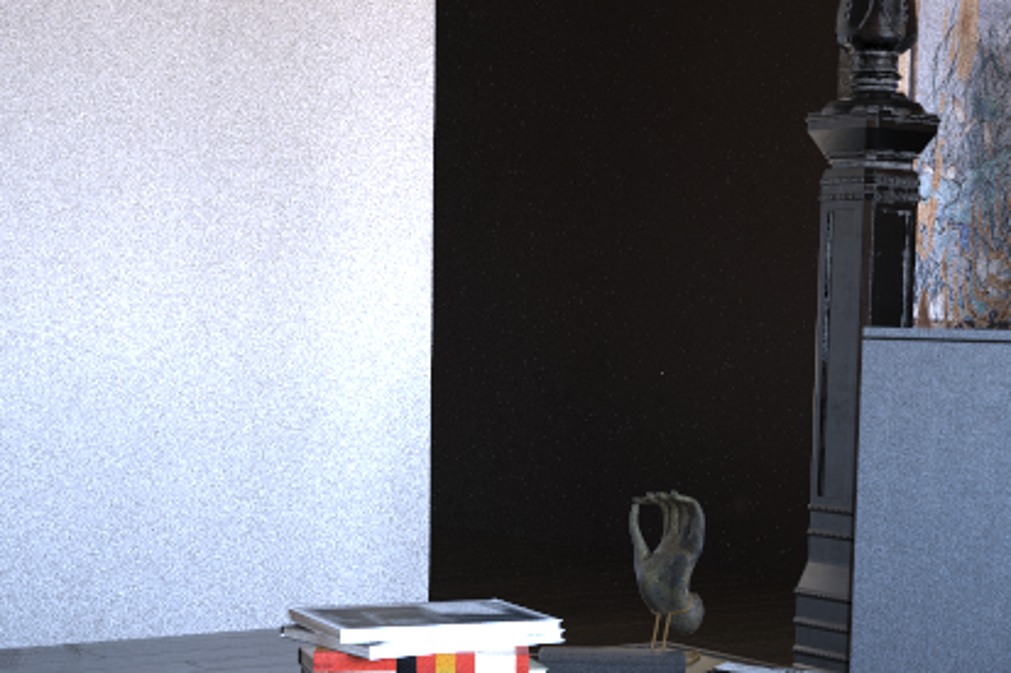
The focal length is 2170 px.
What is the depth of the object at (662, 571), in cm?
282.8
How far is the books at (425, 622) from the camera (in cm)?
251.7
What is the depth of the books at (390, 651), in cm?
251.9
